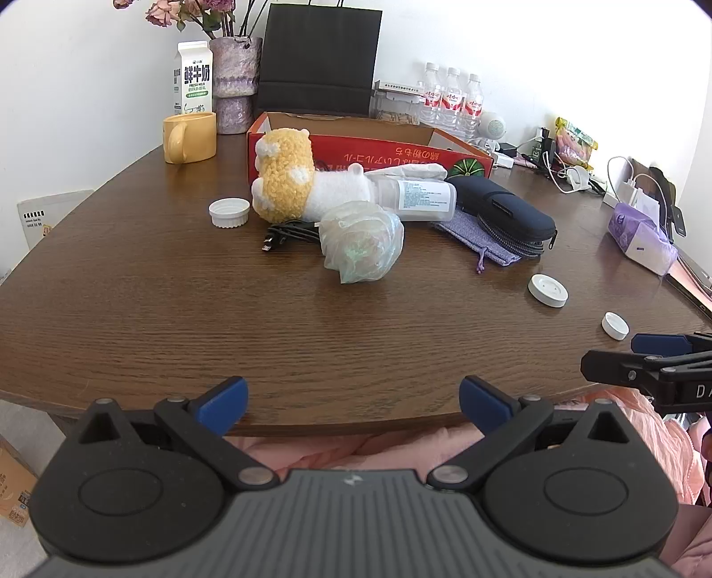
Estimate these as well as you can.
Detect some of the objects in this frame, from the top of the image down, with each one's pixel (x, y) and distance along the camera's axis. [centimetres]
- marbled vase: [236, 60]; 55.2 cm
- milk carton: [192, 70]; 50.9 cm
- clear plastic bottle: [451, 101]; 72.7 cm
- clear plastic bottle: [430, 107]; 73.5 cm
- clear plastic bottle: [468, 121]; 76.8 cm
- yellow mug: [188, 138]; 44.0 cm
- red cardboard box: [337, 142]; 36.4 cm
- plush toy: [288, 186]; 27.4 cm
- clear plastic bottle: [411, 198]; 30.9 cm
- white bottle cap: [232, 212]; 29.2 cm
- purple drawstring pouch: [465, 227]; 33.6 cm
- black cable: [277, 234]; 27.6 cm
- crumpled translucent plastic bag: [361, 240]; 21.8 cm
- black cable: [525, 249]; 31.8 cm
- white bottle cap: [546, 289]; 26.7 cm
- white bottle cap: [613, 325]; 23.7 cm

